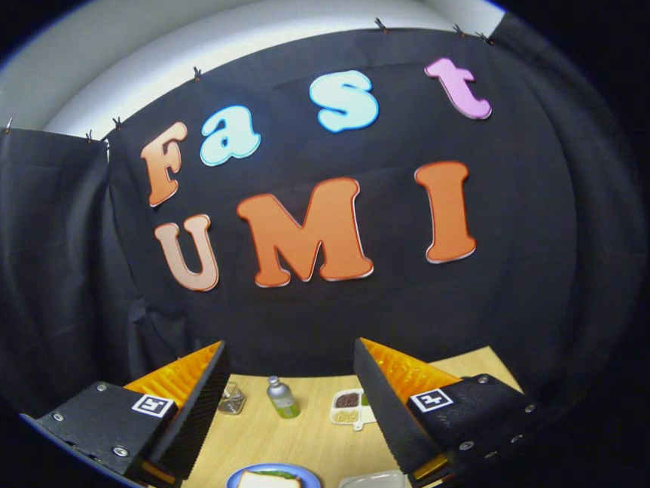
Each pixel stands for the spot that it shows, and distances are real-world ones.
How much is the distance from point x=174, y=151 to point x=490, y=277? approx. 46.6 in
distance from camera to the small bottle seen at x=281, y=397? approx. 18.8 in
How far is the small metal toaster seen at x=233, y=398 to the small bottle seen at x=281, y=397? approx. 8.7 in
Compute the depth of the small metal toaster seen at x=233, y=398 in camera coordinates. approx. 22.3 in
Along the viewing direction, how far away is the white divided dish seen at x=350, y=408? approx. 20.9 in
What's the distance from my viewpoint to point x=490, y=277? approx. 24.4 in
